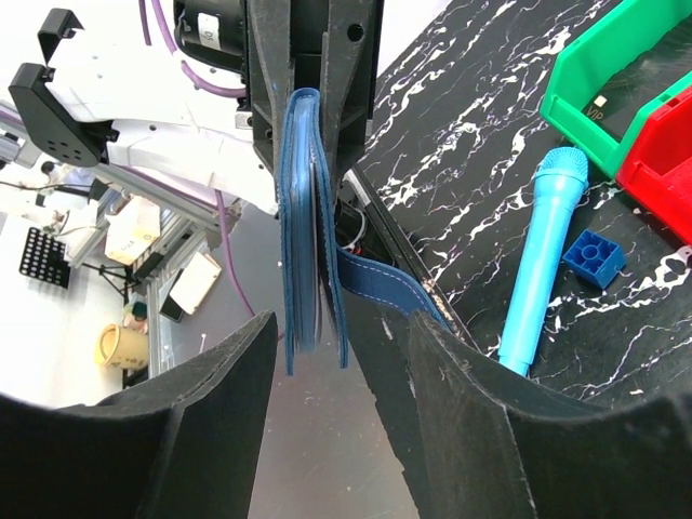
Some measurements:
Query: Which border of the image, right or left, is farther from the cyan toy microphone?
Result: Left.
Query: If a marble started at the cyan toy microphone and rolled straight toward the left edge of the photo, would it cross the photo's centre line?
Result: Yes.
